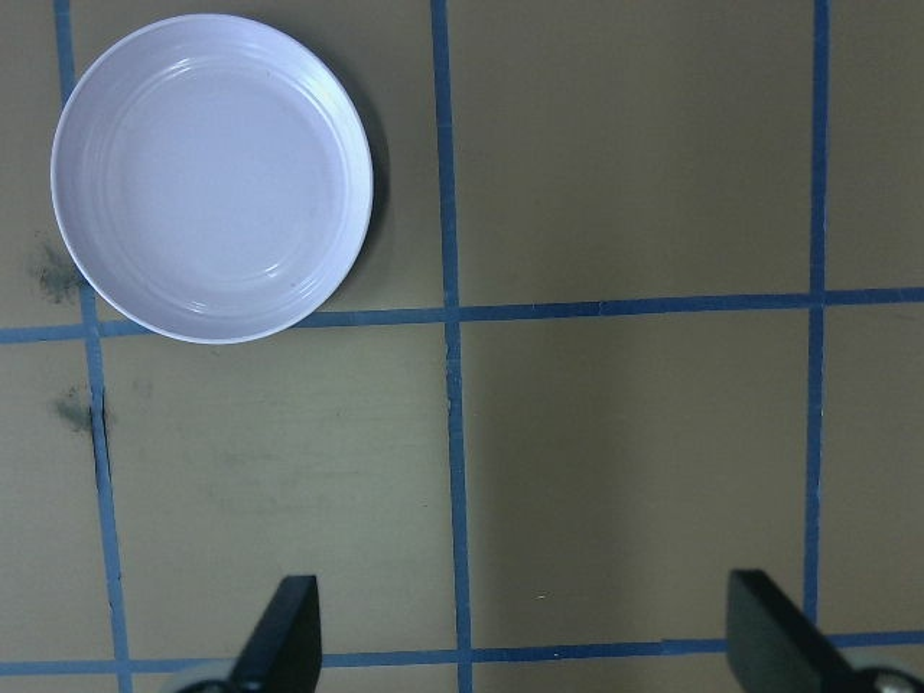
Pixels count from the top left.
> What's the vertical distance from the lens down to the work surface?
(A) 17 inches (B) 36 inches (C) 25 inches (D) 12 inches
A
